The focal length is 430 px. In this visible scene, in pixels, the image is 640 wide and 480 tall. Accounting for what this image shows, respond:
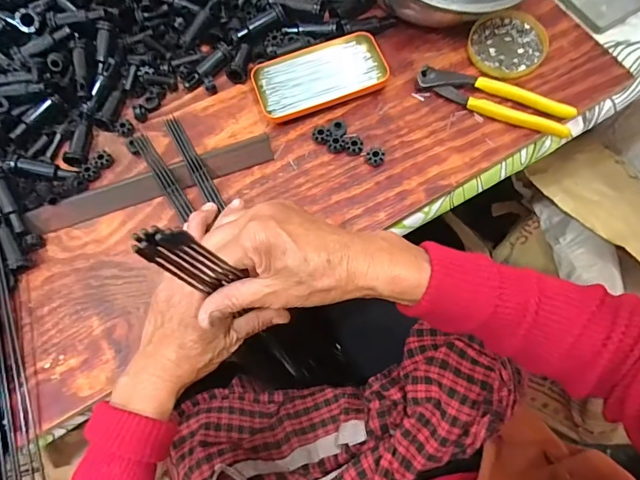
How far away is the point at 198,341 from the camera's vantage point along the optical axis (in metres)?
0.366

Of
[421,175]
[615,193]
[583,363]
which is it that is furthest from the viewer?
[615,193]

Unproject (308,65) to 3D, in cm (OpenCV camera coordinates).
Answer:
(-1.4, -20.0, 49.3)

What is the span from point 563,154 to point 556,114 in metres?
0.332

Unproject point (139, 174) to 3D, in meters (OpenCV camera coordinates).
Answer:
(-0.198, -0.072, 0.468)

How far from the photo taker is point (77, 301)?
42.5cm

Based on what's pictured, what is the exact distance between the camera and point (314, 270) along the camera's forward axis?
28.5 centimetres

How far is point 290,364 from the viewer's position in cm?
109.8

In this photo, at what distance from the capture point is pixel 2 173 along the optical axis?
0.436 m

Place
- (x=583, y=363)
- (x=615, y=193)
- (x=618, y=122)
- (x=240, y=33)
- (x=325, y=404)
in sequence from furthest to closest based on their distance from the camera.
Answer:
(x=618, y=122) → (x=615, y=193) → (x=325, y=404) → (x=240, y=33) → (x=583, y=363)

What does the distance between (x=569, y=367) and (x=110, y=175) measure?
469mm

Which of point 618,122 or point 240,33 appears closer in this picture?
point 240,33

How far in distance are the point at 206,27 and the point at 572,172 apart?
608 mm

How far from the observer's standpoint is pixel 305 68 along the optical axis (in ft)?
1.613

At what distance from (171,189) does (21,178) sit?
0.160m

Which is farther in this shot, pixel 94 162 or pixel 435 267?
pixel 94 162

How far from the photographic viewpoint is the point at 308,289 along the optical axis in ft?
0.947

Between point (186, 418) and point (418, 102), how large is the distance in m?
0.495

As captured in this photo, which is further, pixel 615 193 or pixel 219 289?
pixel 615 193

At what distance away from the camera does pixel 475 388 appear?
43.7 cm

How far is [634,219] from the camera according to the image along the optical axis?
65.7 cm

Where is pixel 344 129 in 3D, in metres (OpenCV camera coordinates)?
(0.026, -0.119, 0.463)

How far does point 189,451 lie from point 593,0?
75.8 centimetres
